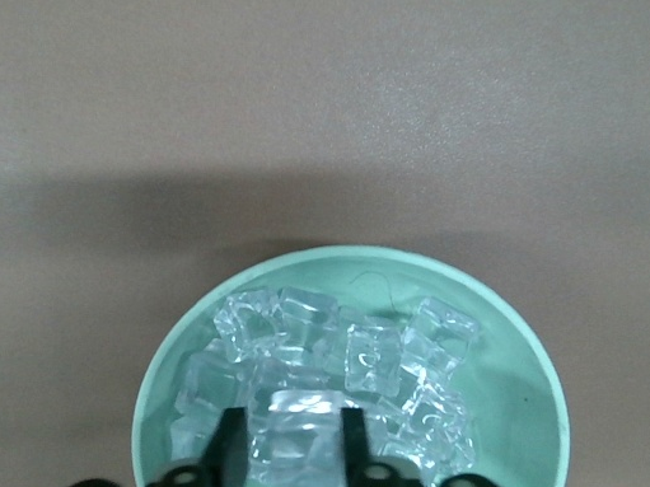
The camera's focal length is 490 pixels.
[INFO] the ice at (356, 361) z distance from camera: 18.0 centimeters
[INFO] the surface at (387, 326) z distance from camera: 18.1 centimeters
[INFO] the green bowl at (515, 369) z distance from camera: 16.6 centimeters
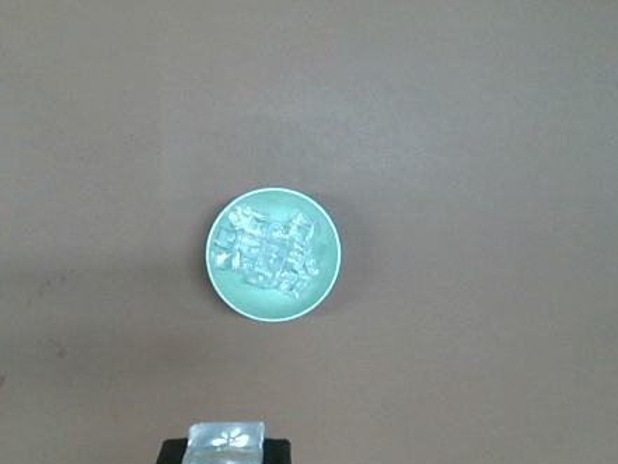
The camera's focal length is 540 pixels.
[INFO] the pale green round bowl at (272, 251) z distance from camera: 57.3 centimeters
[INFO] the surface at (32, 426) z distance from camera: 58.1 centimeters
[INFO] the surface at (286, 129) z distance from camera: 58.6 centimeters
